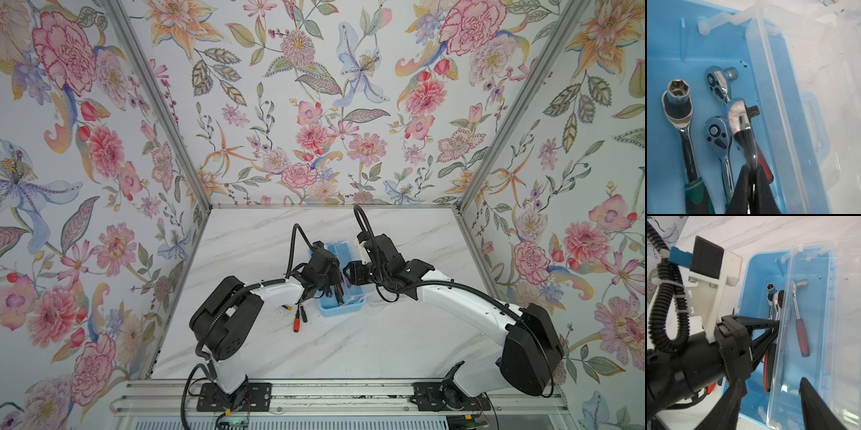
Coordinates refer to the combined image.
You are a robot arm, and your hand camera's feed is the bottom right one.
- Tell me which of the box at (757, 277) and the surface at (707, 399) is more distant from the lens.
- The surface at (707, 399) is farther.
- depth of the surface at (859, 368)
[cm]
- It's roughly 18 cm from the lens.
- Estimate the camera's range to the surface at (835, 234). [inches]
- The camera is 9 in from the surface at (835, 234).
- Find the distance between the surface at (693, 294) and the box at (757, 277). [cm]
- My estimate is 17 cm.
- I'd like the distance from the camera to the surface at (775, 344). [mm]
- Around 187 mm.
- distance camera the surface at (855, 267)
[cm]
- I'd say 21 cm.
